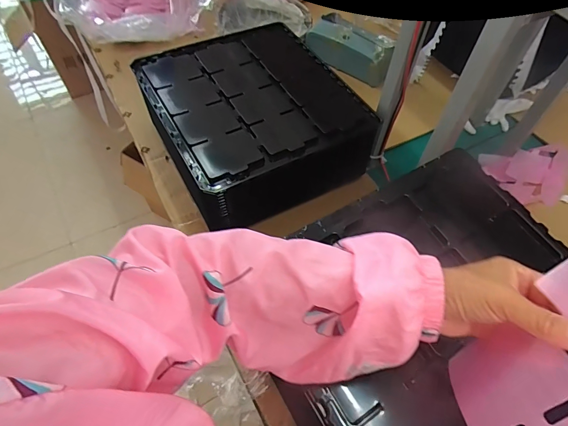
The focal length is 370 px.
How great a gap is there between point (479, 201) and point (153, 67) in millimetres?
655

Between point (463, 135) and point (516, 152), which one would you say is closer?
point (516, 152)

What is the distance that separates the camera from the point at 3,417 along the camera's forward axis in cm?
14.6

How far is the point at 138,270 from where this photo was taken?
24.1 cm

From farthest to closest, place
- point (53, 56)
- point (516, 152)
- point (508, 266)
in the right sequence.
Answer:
point (53, 56) → point (516, 152) → point (508, 266)

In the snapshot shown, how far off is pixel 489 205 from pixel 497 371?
0.23 meters

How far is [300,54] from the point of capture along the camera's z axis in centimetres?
78.0

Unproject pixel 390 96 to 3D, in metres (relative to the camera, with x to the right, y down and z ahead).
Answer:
(0.196, -0.215, 0.661)

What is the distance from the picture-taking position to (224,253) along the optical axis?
0.27 metres

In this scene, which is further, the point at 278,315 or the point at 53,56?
the point at 53,56

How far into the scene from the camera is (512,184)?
0.78 metres

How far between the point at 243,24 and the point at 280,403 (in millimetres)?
901

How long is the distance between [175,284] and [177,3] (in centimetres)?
110.1

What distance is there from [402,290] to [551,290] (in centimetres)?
11.0

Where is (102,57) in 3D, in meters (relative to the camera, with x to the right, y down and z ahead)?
(-0.479, -0.413, 1.009)

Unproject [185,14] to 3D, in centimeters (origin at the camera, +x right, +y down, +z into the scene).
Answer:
(-28.3, -57.8, 109.0)

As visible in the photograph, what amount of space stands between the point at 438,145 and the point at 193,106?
43.2 cm

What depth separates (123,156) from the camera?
144.7 cm

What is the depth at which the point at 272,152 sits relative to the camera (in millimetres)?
614

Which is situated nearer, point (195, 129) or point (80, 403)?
point (80, 403)

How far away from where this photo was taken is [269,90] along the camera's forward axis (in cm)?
70.6

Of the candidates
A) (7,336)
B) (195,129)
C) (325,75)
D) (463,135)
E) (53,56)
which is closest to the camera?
(7,336)

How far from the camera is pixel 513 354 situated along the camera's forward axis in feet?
0.87
